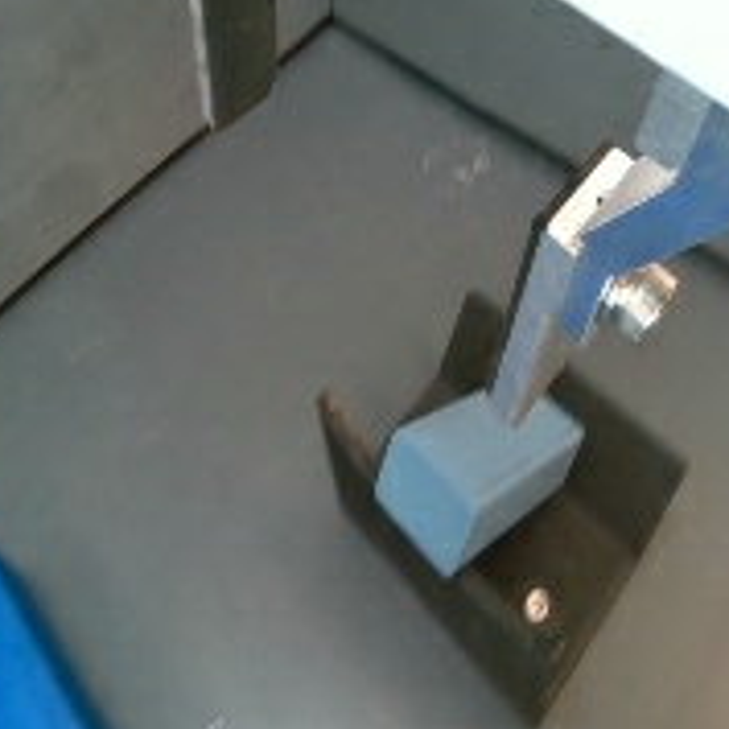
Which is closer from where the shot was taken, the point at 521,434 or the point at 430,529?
the point at 430,529

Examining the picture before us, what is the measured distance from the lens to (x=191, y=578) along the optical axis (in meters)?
0.325

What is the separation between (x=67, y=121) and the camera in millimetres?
436

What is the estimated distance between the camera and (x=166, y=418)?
372 millimetres

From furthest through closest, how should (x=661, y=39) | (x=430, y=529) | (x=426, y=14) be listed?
(x=426, y=14) > (x=430, y=529) > (x=661, y=39)

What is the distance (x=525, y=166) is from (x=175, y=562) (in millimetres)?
289

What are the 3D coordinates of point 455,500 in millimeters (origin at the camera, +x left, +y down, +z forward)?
(-33, 37, 237)

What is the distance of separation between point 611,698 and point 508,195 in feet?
0.776

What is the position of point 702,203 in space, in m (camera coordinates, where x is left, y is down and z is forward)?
(-0.046, -0.017, 0.091)

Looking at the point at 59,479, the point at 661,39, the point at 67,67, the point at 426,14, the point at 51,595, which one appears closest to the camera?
the point at 661,39

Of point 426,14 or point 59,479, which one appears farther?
point 426,14

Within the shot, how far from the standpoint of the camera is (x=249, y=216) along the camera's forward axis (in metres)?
0.442

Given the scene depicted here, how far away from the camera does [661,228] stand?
9.5cm

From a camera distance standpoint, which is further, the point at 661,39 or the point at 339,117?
the point at 339,117

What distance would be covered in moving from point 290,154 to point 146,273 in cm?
12.2

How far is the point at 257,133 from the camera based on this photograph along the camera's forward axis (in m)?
0.481

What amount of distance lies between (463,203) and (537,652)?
24.9 cm

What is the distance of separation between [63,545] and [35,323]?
0.444ft

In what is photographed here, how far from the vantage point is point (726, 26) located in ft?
0.220

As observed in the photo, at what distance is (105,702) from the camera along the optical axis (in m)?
0.301

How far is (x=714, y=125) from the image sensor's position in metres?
0.086

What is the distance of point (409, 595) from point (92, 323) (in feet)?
0.810

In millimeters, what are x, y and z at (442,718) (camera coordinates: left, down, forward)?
(-34, 116, 285)
